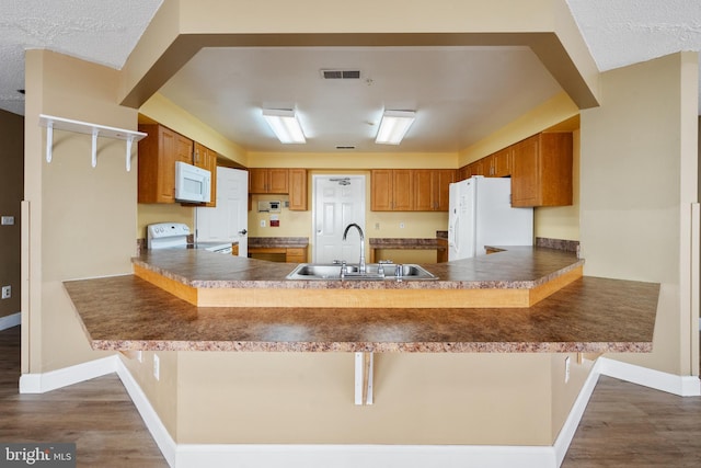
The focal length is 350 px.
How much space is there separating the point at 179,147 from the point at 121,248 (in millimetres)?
1256

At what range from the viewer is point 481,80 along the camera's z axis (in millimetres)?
2908

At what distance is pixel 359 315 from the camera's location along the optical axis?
1.65 m

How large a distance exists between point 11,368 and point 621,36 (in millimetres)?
5167

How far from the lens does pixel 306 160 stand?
5875 mm

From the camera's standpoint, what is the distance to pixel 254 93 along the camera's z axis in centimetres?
321

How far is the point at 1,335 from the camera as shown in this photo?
11.7 ft

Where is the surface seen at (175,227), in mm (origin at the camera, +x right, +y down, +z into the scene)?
(-1869, -70, 3697)

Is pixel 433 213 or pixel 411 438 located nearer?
pixel 411 438

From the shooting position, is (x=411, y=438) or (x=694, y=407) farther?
(x=694, y=407)

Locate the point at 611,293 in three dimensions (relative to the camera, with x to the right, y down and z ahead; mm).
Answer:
(1631, 369, 2158)

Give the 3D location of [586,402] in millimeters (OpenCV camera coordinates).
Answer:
(1603, 1146, 2348)

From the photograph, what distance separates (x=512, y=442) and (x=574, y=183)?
2697mm

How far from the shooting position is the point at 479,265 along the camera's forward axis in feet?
7.61

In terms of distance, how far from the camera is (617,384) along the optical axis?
8.65 feet

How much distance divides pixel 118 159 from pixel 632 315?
3610 mm

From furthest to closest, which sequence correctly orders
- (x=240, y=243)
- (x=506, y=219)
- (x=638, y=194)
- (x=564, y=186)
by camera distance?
(x=240, y=243)
(x=506, y=219)
(x=564, y=186)
(x=638, y=194)

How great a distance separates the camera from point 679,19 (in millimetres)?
2057

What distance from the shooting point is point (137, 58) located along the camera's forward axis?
2.41 meters

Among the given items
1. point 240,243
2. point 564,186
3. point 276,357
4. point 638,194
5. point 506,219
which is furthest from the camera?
point 240,243

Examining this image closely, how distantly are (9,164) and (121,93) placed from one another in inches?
94.4

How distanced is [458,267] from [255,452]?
1.56 m

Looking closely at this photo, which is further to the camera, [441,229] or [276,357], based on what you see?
[441,229]
